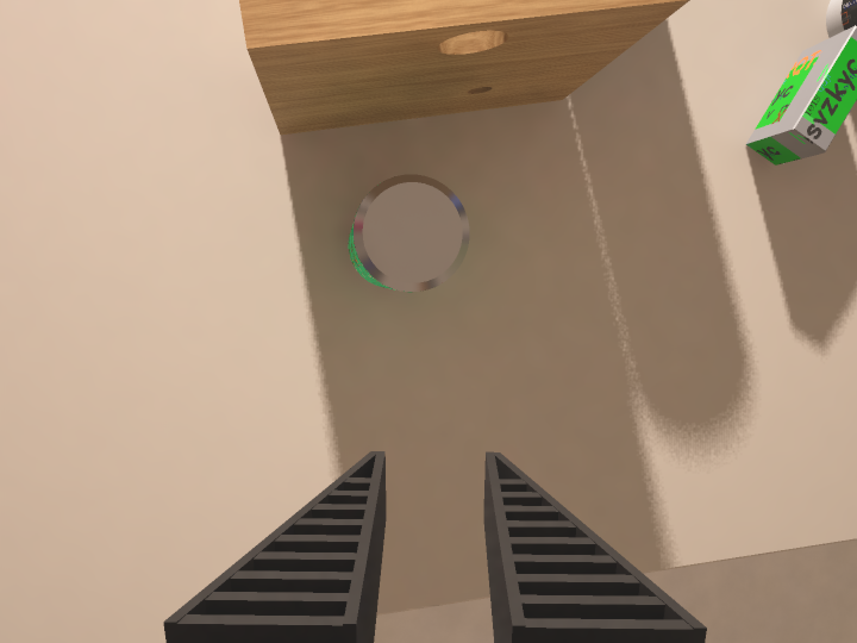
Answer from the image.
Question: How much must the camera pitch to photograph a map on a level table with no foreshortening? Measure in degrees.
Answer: about 8 deg

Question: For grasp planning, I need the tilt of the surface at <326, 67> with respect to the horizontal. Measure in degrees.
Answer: about 90 deg

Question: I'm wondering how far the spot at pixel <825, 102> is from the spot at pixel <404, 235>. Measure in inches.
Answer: about 11.2 inches

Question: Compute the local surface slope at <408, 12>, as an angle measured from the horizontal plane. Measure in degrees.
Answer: about 0 deg

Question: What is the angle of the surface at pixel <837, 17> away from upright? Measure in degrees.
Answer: about 1 deg

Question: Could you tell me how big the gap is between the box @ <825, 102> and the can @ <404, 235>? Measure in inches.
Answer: about 8.5 inches

